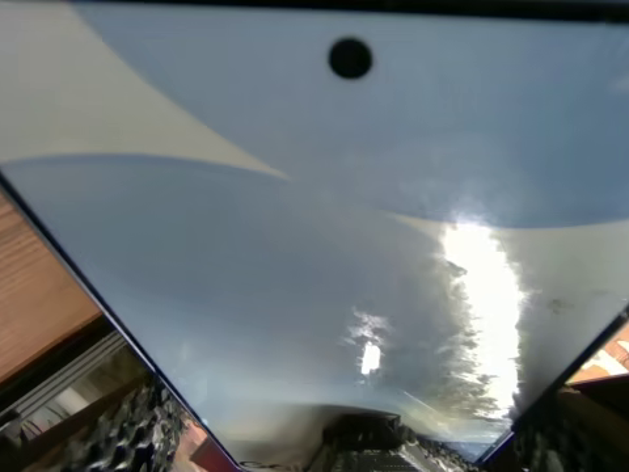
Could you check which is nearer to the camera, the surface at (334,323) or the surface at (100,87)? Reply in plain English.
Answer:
It's the surface at (100,87).
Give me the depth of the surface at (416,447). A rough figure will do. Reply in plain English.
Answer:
The surface at (416,447) sits about 9 cm away.
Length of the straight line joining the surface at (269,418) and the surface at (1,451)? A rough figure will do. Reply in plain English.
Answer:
Estimated: 36 cm.
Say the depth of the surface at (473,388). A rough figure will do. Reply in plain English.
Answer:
Estimated at 7 cm.
